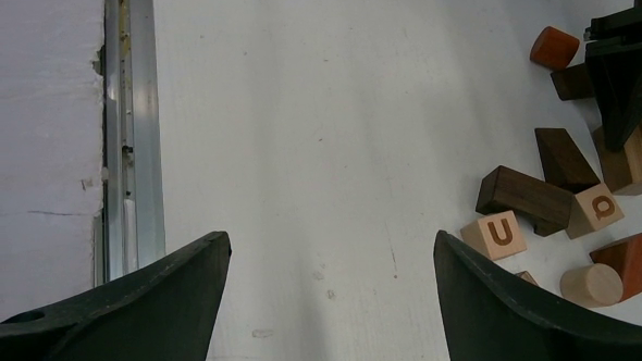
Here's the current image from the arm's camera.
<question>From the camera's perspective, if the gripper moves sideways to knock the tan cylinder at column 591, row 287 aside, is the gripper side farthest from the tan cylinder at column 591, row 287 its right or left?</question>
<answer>left</answer>
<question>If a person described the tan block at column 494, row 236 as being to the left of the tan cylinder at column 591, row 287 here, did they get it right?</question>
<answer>yes</answer>
